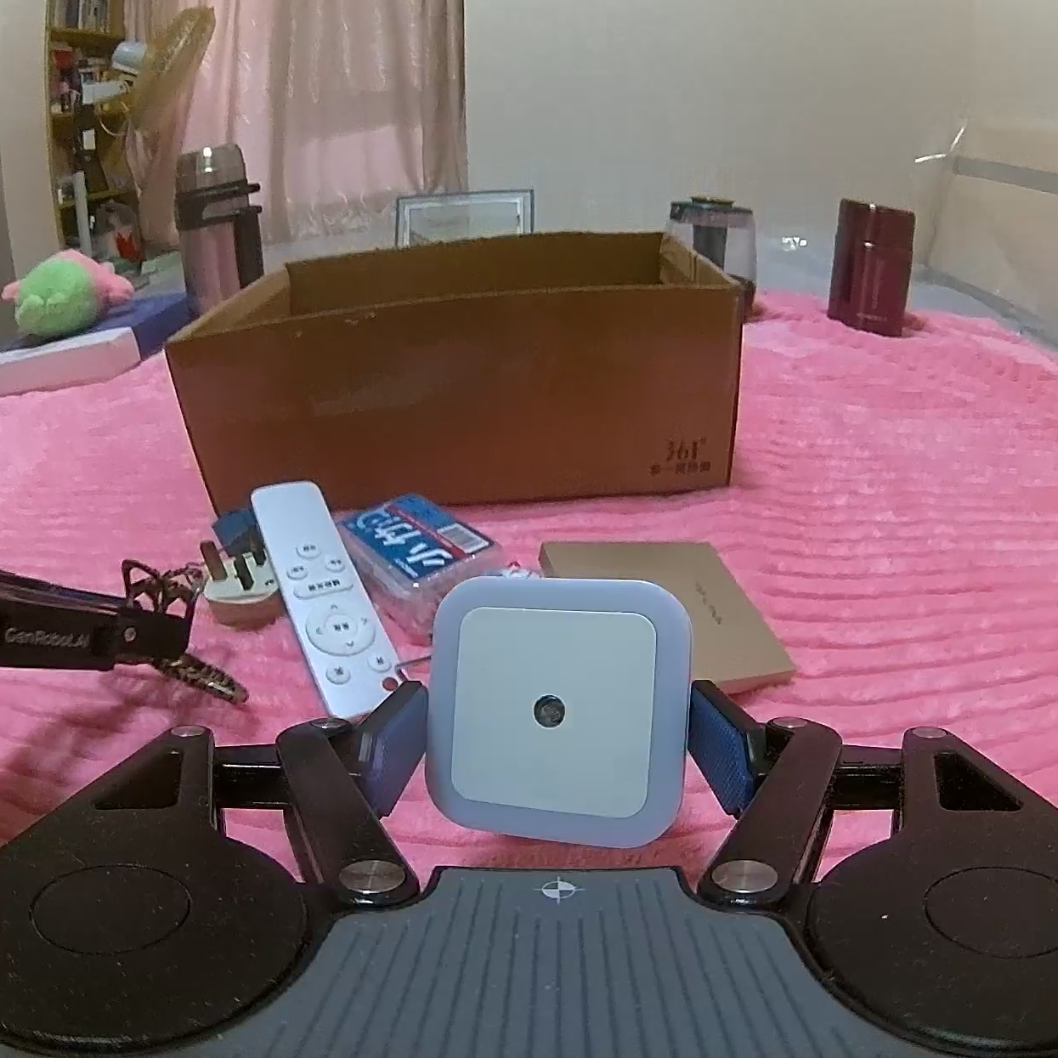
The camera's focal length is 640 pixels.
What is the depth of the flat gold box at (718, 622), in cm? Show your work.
Real size ≈ 10.1 cm
Opposite edges: (604, 542), (792, 674)
Apparent size = √((792 - 604)² + (674 - 542)²) = 230 px
Distance = focal length × real size / apparent size = 640 × 10.1 / 230 = 28.1 cm
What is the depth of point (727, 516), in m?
0.36
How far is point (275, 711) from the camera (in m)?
0.24
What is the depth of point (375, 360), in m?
0.33
